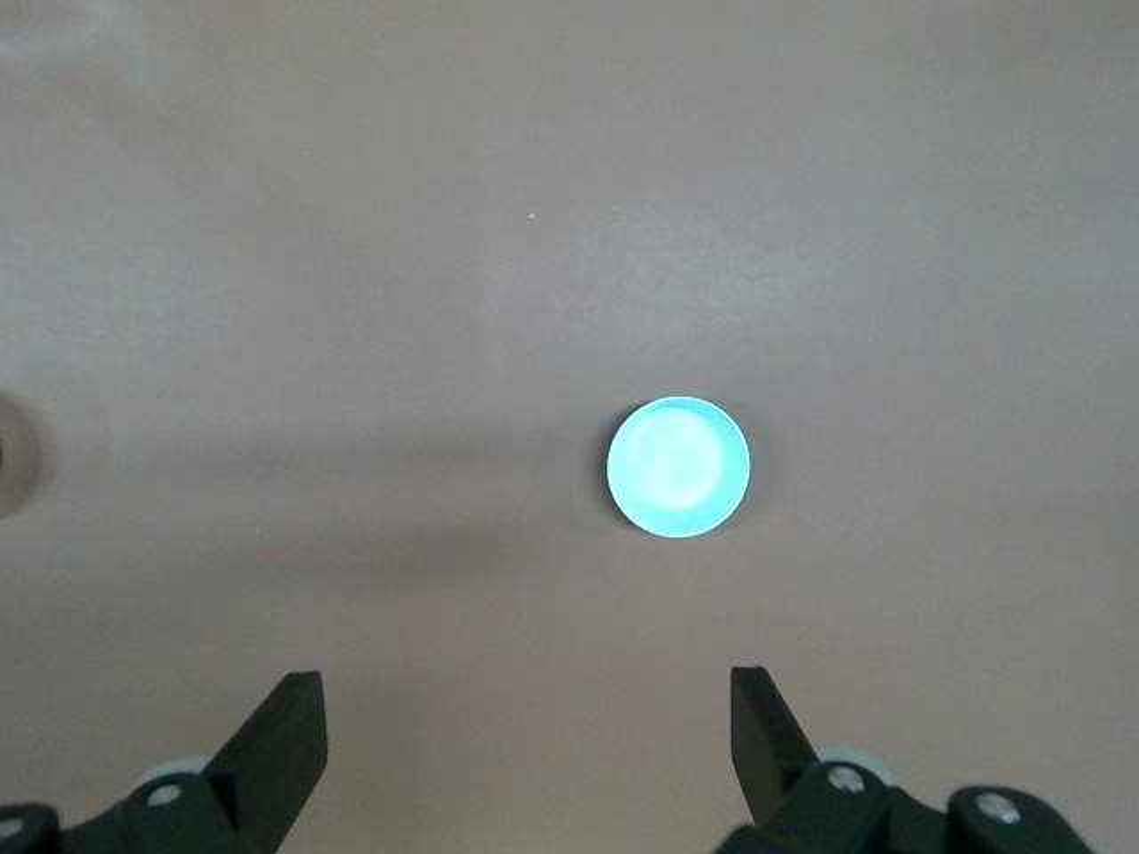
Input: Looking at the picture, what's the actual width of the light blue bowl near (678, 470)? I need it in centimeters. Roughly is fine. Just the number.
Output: 12
